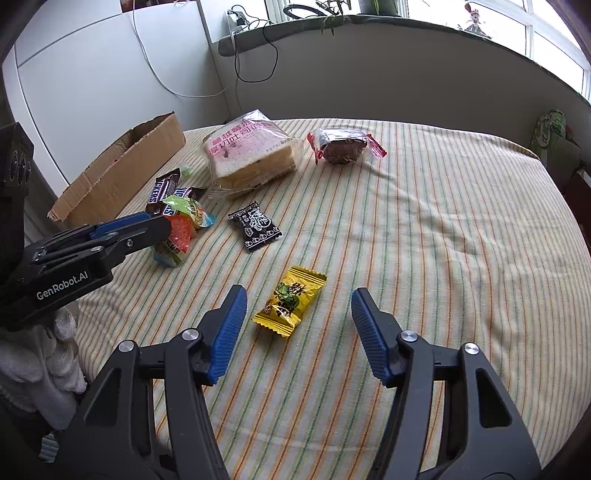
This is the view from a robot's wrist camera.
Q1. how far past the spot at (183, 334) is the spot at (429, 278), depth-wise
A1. 5.5 centimetres

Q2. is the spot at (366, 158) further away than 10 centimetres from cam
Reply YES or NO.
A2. YES

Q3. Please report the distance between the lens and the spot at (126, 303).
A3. 14.8 centimetres

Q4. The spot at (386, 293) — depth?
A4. 12.7 centimetres

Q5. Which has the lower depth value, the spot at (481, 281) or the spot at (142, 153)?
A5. The spot at (481, 281)

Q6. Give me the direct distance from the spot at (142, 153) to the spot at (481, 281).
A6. 40.2 centimetres

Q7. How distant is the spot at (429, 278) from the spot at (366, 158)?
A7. 14.5 centimetres

